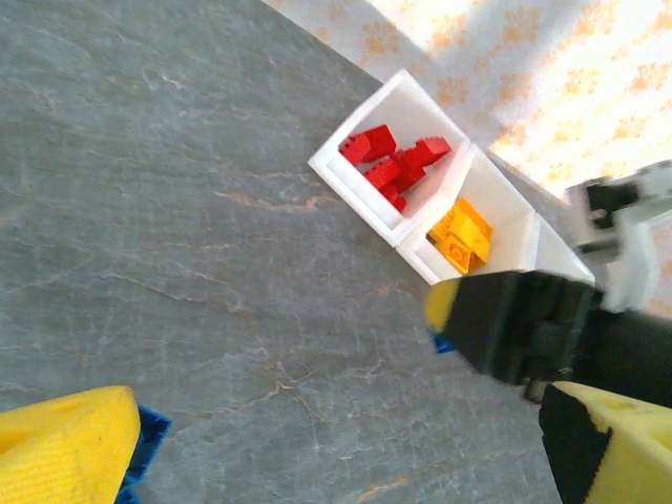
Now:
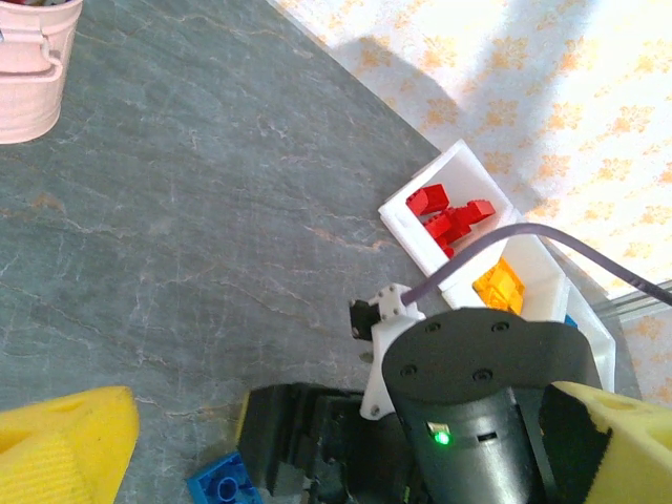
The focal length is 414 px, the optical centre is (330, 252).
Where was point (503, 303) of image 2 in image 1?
[465, 252]
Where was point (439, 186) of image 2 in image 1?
[383, 127]
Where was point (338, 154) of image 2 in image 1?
[256, 102]
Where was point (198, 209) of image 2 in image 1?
[65, 190]
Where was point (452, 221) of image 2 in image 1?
[400, 165]
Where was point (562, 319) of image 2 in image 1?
[533, 261]
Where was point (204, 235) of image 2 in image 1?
[74, 221]
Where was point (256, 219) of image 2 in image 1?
[148, 192]
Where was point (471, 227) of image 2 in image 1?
[426, 169]
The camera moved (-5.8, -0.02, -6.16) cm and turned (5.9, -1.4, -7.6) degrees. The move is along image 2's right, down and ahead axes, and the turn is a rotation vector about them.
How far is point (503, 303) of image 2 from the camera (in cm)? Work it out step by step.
In image 1: (465, 252)
Lens distortion: small
With the camera's turn undone = (465, 252) rotated by (-5.9, 1.4, 7.6) degrees = (473, 314)
Shift in x = 473 - 503 = -30 px
Pixels from centre = 473 - 330 = 143 px
Depth = (focal length × move right - pixels from centre × move ahead) / shift = (414 × (-5.8) - 143 × (-6.16)) / (-30) = (-2401.2 - (-880.88)) / (-30) = -1520.32 / (-30) = 50.7 cm
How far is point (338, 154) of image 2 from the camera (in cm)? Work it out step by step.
In image 1: (256, 102)
Lens distortion: small
With the camera's turn undone = (256, 102) rotated by (-5.9, 1.4, 7.6) degrees = (286, 142)
Shift in x = 286 - 338 = -52 px
Pixels from centre = 286 - 330 = -44 px
Depth = (focal length × move right - pixels from centre × move ahead) / shift = (414 × (-5.8) - (-44) × (-6.16)) / (-52) = (-2401.2 - 271.04) / (-52) = -2672.24 / (-52) = 51.4 cm
